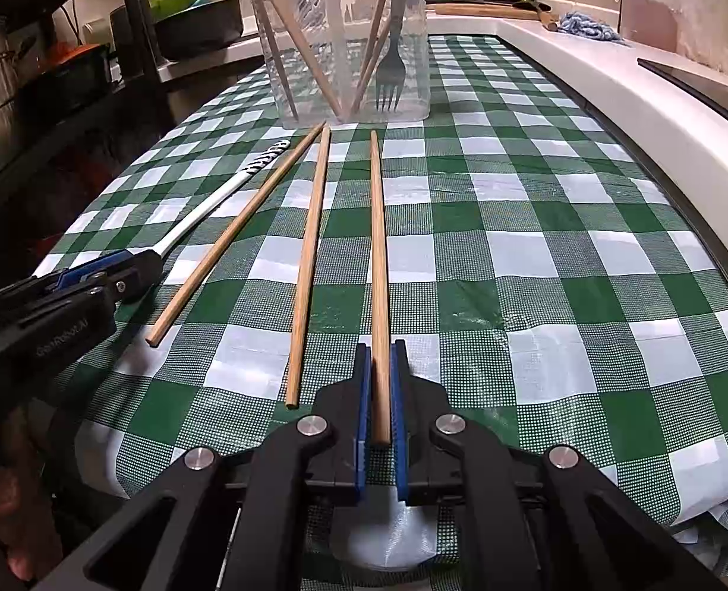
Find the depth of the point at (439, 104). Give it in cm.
30.8 cm

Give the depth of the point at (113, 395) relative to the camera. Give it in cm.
13.1 cm

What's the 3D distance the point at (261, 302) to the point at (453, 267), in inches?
3.4 in

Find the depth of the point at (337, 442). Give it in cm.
8.0 cm

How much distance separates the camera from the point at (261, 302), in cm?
15.9 cm

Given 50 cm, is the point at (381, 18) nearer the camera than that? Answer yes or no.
yes

